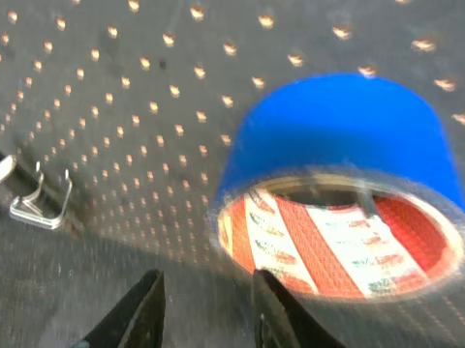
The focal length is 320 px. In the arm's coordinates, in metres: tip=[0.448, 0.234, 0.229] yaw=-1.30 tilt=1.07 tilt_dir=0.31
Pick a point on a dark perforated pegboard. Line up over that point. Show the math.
Dark perforated pegboard: at (93, 58)
Where the gripper would land: (224, 343)
Offset right in the image ≈ -0.057 m
Offset up in the image ≈ 0.102 m
Image right, in the arm's axes = (cos(yaw), sin(yaw)) = (cos(-1.30), sin(-1.30)) = (0.267, -0.964)
Image up, in the arm's axes = (-sin(yaw), cos(yaw)) = (0.964, 0.267)
Move = offset right * image right + offset up * image up = -0.057 * (0.267, -0.964) + 0.102 * (0.964, 0.267) = (0.083, 0.082) m
New position = tip + move = (0.448, 0.234) + (0.083, 0.082) = (0.531, 0.316) m
Distance to move = sqrt(0.083^2 + 0.082^2) = 0.117 m
Already lined up (within 0.02 m)? 0.117 >= 0.02, so no
